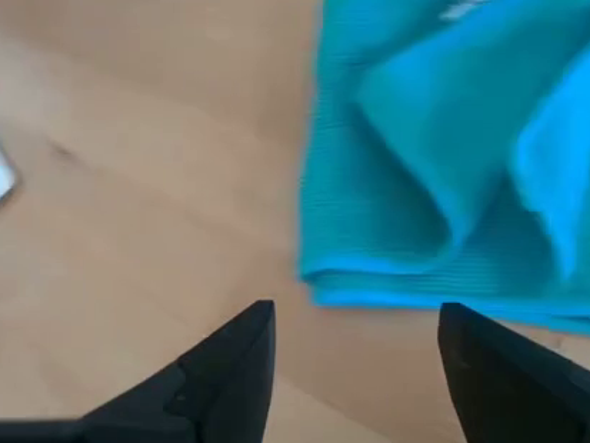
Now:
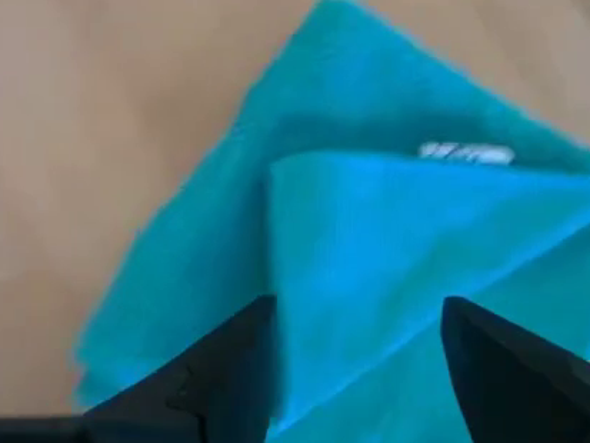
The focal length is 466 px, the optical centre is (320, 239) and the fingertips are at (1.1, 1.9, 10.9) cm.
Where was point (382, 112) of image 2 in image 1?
[401, 18]
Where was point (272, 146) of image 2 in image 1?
[349, 86]
